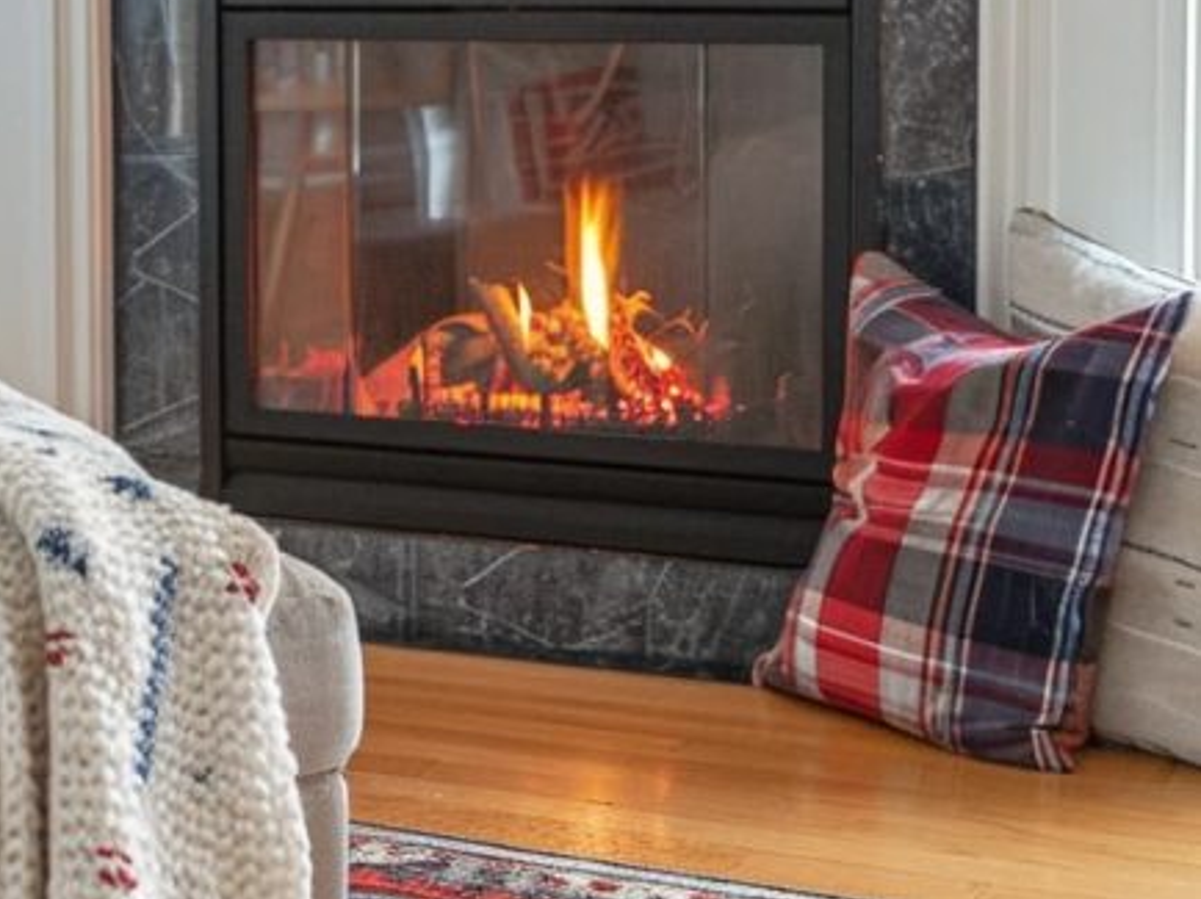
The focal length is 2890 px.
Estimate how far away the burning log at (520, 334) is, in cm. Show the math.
Edge pixels: (516, 282), (540, 402)
Real size ≈ 15.9 cm
Size in pixels = √((540 − 516)² + (402 − 282)²) = 122 px
Depth = focal length × real size ÷ size in pixels = 2890 × 15.9 ÷ 122 = 376.6 cm
